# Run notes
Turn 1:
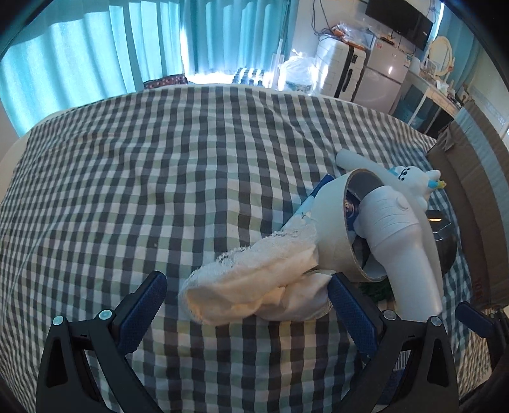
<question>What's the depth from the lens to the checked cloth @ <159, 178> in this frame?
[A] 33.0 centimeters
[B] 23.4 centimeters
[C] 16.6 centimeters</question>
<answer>C</answer>
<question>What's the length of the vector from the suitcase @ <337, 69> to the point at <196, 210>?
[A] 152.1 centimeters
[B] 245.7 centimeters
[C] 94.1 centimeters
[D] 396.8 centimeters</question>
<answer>A</answer>
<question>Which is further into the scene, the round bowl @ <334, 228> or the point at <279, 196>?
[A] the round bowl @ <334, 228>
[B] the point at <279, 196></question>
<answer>B</answer>
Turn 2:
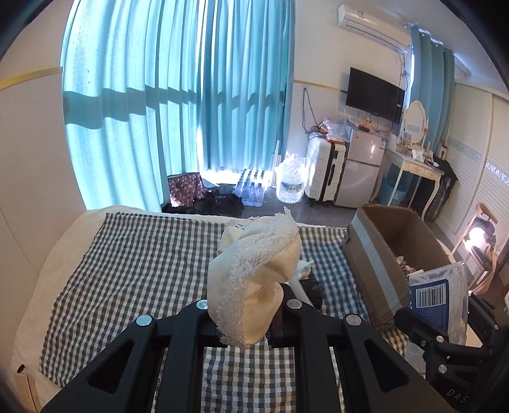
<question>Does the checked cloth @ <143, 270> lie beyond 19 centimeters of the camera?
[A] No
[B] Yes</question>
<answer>B</answer>
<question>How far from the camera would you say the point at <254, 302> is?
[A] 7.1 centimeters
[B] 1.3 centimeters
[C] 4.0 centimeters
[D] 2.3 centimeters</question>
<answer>A</answer>
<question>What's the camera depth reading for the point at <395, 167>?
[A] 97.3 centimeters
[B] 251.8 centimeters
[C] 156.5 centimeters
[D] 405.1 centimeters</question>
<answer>C</answer>
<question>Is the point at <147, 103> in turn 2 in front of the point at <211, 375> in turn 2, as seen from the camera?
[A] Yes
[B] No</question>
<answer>B</answer>
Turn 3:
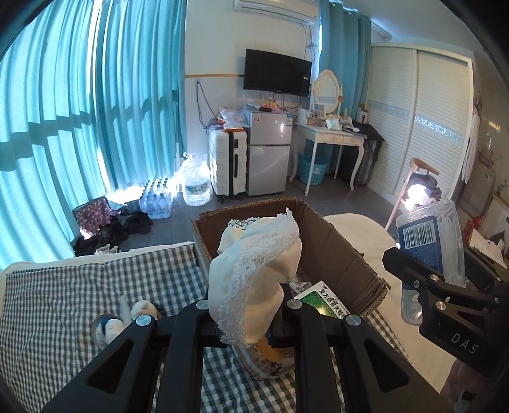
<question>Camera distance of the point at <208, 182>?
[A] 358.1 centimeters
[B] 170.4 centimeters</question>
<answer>B</answer>
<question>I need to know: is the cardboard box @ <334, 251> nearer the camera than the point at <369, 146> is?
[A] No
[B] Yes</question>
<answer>B</answer>
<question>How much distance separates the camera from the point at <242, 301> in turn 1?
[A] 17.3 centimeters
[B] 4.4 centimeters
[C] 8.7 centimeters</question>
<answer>C</answer>
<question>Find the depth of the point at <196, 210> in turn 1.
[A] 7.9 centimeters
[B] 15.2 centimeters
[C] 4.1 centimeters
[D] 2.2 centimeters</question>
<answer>B</answer>
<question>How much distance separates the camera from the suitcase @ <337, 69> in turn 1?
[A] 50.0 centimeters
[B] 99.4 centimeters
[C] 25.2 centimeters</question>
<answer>B</answer>
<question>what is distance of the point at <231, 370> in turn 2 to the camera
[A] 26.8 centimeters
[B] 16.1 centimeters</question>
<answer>A</answer>
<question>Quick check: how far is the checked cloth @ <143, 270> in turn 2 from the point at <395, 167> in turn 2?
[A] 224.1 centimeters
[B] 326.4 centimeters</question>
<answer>A</answer>
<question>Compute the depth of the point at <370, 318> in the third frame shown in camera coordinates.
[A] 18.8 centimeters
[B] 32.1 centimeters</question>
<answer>B</answer>
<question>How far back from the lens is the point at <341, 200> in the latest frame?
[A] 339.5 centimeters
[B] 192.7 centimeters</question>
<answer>B</answer>
